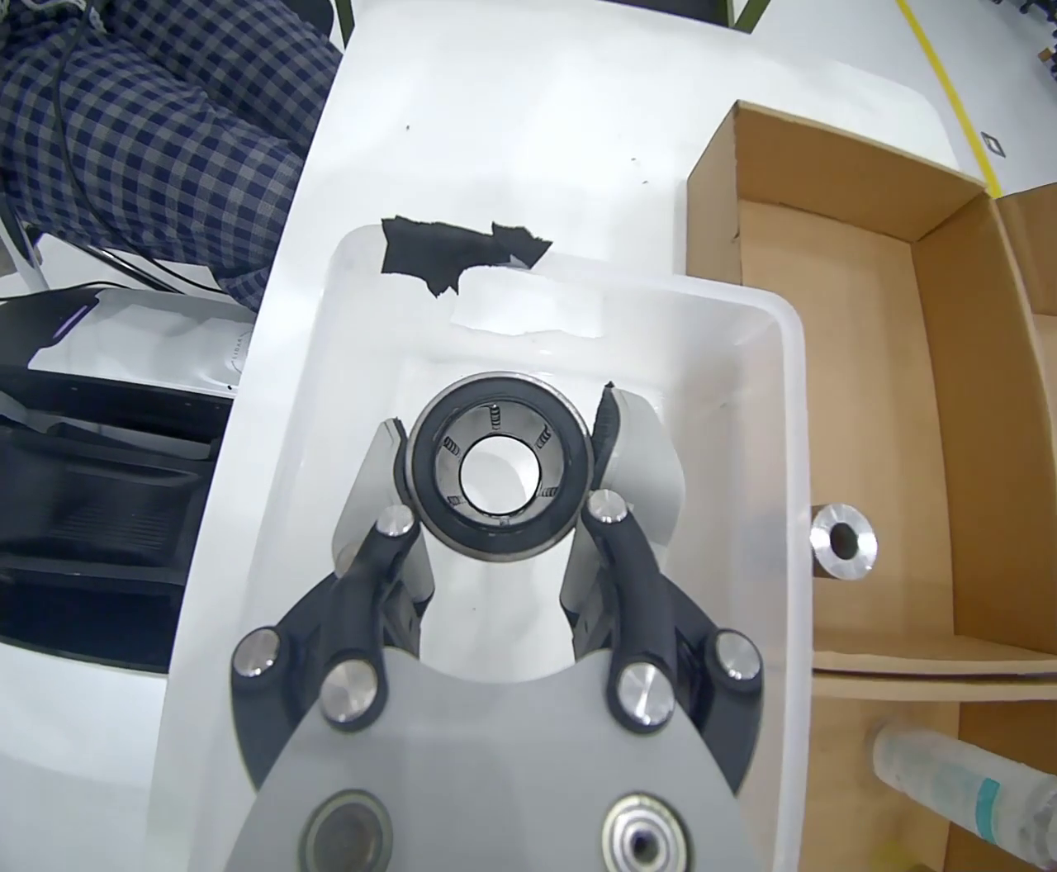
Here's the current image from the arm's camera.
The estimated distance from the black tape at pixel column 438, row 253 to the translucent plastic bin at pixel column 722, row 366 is 149 mm.
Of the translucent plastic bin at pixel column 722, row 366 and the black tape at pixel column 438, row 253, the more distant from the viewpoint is the translucent plastic bin.
